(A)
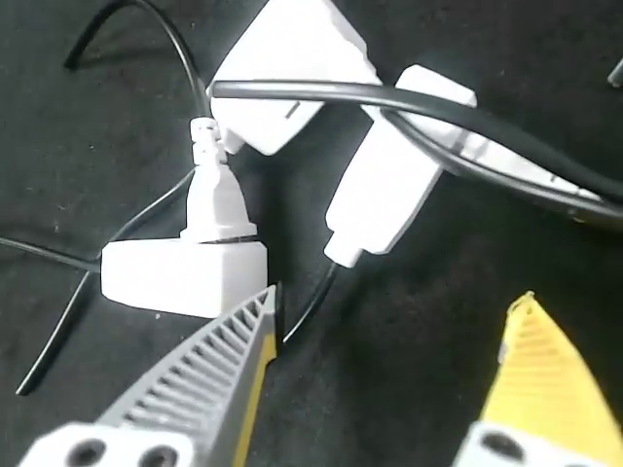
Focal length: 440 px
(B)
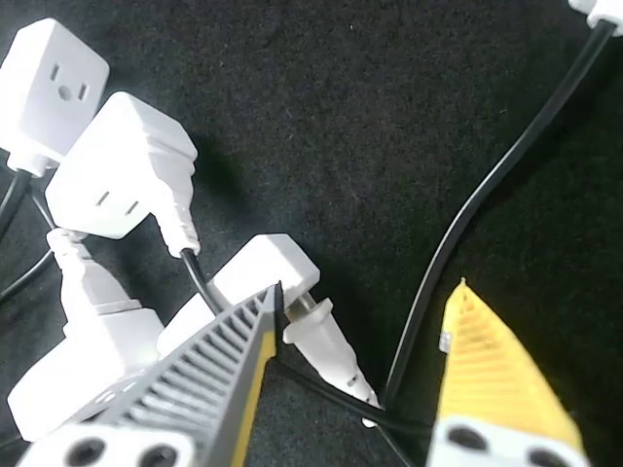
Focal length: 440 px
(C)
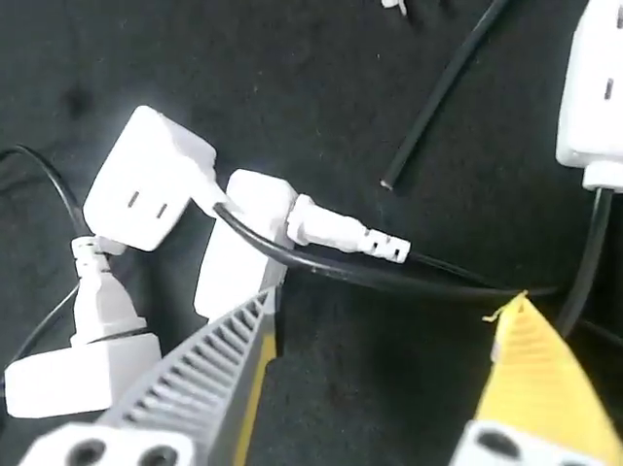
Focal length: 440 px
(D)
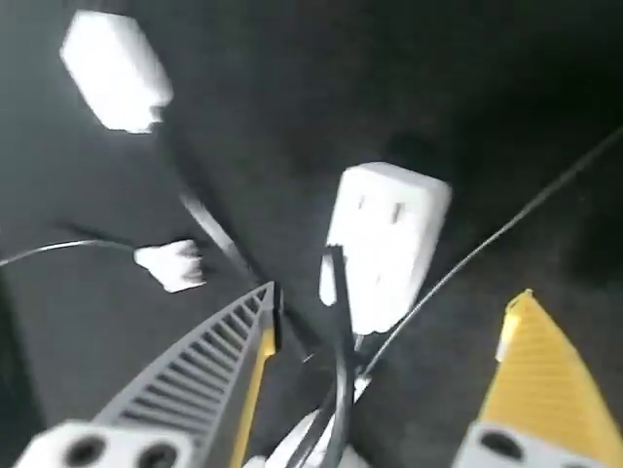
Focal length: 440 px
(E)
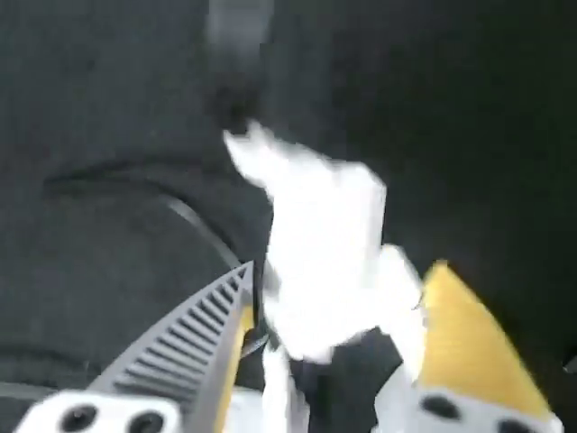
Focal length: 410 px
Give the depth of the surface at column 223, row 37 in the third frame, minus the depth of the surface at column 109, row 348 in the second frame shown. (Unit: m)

0.06

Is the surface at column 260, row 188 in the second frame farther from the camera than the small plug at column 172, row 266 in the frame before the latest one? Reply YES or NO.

NO

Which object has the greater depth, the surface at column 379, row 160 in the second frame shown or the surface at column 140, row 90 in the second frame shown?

surface at column 140, row 90 in the second frame shown

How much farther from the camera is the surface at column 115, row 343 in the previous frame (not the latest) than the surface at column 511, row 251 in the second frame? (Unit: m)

0.18

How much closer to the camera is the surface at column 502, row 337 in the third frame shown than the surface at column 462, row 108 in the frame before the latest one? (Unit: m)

0.03

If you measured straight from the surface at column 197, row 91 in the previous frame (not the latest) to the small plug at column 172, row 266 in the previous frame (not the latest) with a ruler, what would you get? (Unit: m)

0.09

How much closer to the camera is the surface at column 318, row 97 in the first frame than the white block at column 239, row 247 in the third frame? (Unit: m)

0.03

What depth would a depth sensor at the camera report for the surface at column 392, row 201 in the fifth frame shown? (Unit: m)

0.15

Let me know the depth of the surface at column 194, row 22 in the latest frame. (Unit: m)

0.14

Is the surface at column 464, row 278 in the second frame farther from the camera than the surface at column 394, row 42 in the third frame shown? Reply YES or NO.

NO

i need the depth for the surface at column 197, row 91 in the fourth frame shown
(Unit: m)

0.21

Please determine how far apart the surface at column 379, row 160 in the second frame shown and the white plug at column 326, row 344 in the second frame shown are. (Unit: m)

0.06

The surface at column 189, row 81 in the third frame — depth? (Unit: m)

0.20

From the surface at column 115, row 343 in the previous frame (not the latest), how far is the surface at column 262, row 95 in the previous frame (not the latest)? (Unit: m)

0.23

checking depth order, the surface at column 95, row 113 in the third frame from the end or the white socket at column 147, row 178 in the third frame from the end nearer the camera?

white socket at column 147, row 178 in the third frame from the end

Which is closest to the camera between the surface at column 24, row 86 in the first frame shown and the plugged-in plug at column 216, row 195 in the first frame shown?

plugged-in plug at column 216, row 195 in the first frame shown

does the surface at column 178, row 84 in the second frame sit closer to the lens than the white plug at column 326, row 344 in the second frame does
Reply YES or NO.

NO

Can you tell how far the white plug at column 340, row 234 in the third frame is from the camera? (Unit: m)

0.14

